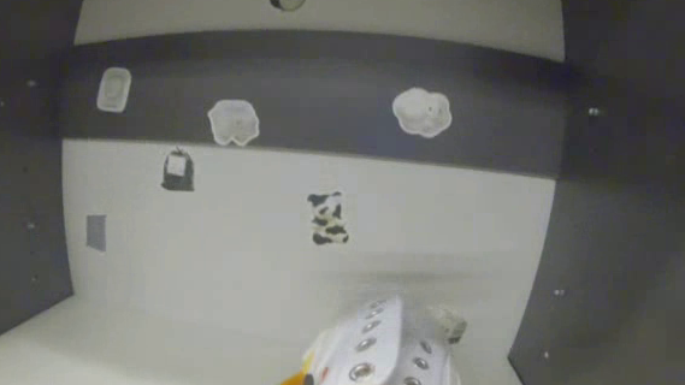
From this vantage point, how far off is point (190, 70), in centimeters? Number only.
32.0
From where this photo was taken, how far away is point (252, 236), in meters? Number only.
0.344
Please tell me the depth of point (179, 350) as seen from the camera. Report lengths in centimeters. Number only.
32.0
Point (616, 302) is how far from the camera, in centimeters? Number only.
19.0
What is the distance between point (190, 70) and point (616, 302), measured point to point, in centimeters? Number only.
39.8
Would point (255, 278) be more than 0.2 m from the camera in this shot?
Yes
